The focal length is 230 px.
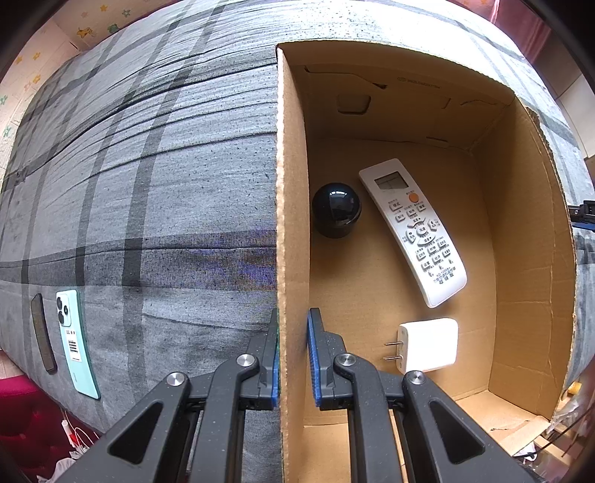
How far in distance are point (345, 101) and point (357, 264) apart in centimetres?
14.5

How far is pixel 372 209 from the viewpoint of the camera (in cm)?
19.6

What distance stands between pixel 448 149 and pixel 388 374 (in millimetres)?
252

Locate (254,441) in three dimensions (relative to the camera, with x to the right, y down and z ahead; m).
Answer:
(-0.039, 0.183, 0.169)

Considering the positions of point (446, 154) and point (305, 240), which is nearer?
point (305, 240)

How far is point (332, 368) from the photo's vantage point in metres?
0.079

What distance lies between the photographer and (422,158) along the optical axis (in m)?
0.198

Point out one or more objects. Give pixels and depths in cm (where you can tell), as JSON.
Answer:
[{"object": "white charger", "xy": [428, 351], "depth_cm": 14.9}, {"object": "mint phone", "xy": [74, 342]}, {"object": "open cardboard box", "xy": [292, 186], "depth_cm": 10.1}, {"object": "white remote", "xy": [413, 230], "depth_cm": 17.0}]

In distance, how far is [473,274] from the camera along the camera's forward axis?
17.8cm

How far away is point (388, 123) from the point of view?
181 millimetres

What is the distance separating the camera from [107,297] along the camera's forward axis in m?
0.204

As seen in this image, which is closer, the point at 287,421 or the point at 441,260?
the point at 287,421

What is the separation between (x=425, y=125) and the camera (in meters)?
0.175

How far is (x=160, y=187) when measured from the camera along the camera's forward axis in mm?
219

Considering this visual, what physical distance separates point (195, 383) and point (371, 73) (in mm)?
219

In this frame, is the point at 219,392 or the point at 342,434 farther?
the point at 342,434

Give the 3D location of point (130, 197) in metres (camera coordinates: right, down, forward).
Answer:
(-0.199, -0.073, 0.221)

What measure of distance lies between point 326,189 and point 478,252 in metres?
0.174
